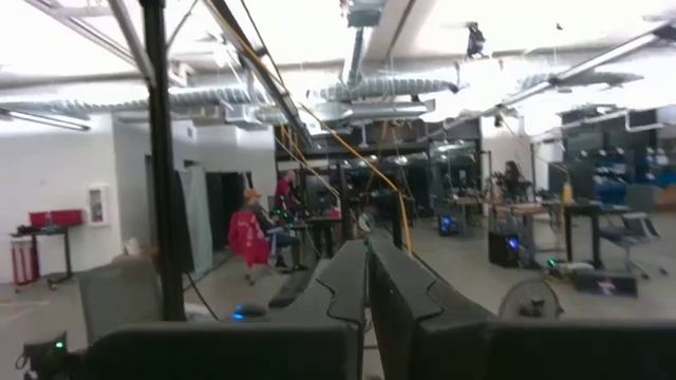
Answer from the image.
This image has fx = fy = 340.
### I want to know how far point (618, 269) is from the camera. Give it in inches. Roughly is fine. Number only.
144

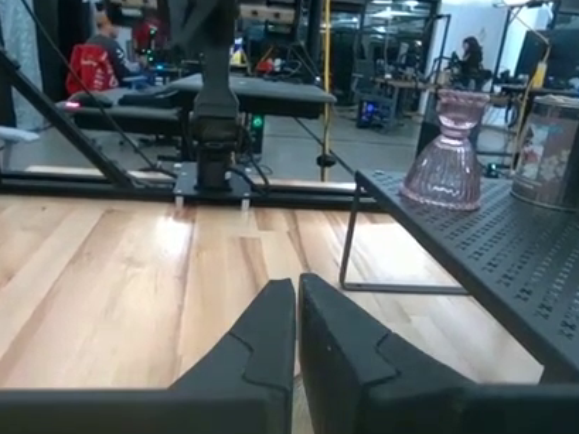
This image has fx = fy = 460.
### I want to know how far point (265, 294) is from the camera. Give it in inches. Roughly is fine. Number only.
4

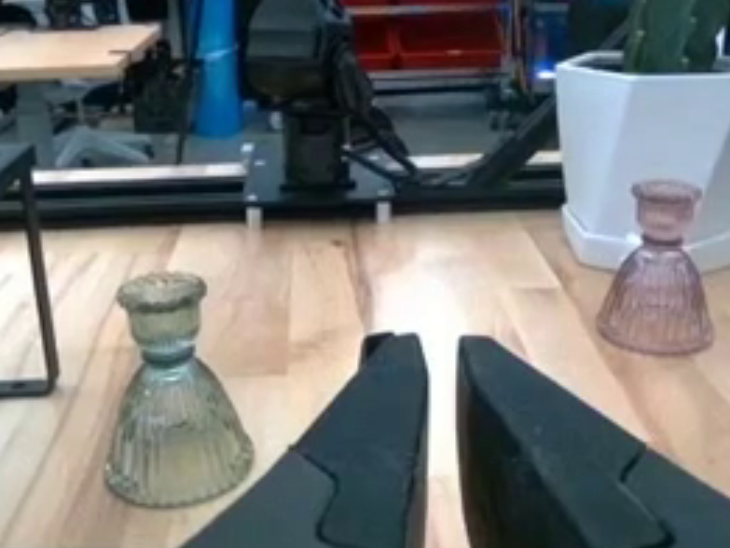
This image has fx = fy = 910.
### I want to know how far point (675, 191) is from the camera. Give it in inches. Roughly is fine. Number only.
20

